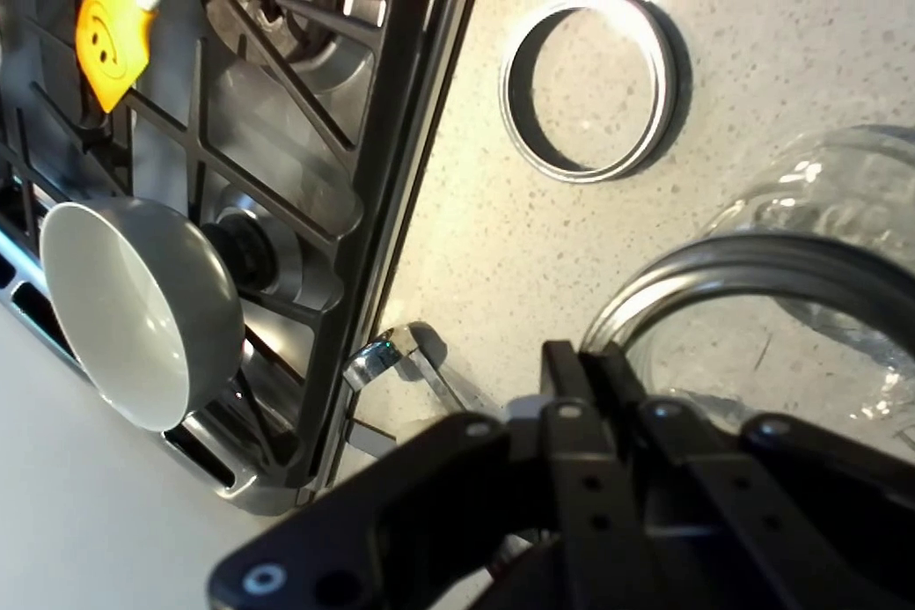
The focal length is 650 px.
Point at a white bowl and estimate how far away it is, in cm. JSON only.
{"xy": [145, 302], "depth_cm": 54.1}
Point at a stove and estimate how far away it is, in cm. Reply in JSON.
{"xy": [267, 133], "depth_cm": 50.7}
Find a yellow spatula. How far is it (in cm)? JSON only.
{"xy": [110, 27], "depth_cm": 43.0}
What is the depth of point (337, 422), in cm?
52.4
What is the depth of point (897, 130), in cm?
25.3
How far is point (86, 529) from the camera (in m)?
0.562
